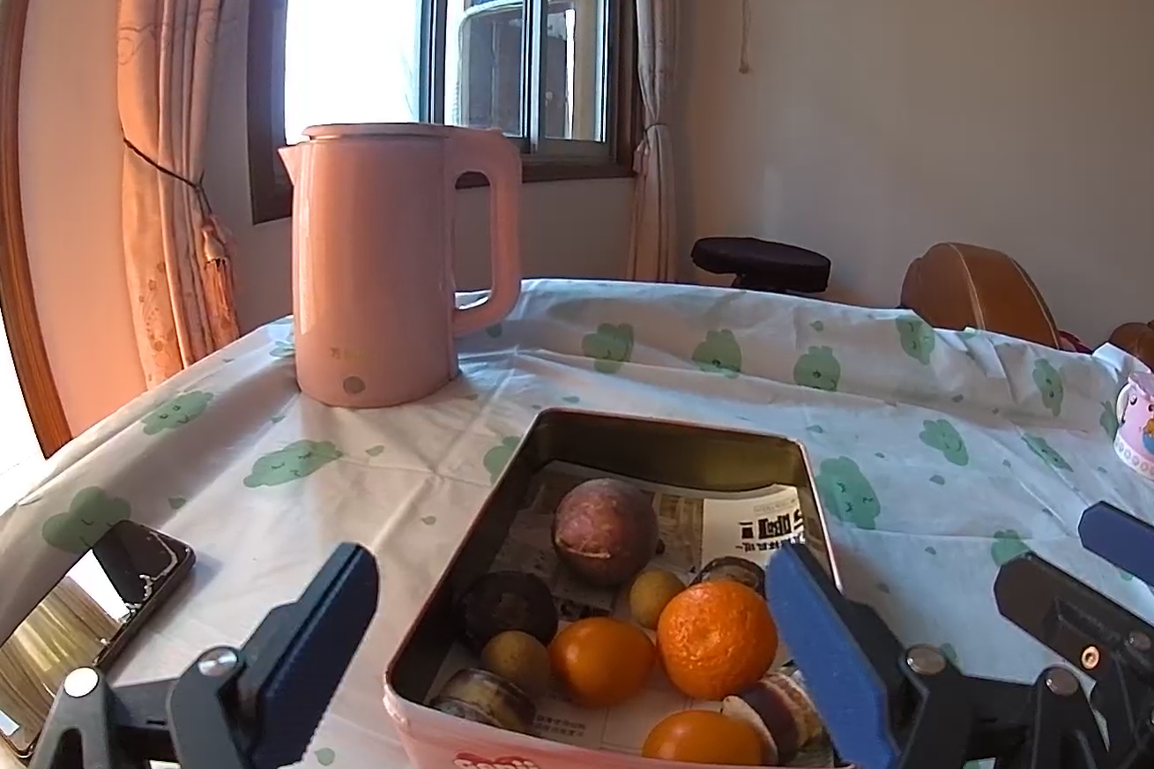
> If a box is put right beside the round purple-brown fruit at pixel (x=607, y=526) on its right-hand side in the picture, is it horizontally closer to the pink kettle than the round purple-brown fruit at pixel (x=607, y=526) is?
No.
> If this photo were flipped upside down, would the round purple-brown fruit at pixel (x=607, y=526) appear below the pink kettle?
No.
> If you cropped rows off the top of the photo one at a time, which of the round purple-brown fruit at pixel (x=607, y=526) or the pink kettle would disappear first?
The pink kettle.
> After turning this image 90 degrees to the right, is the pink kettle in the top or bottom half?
Top.
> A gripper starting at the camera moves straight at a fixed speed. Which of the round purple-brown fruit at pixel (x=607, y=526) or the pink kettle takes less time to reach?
The round purple-brown fruit.
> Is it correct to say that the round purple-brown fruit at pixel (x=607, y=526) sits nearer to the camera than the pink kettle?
Yes.
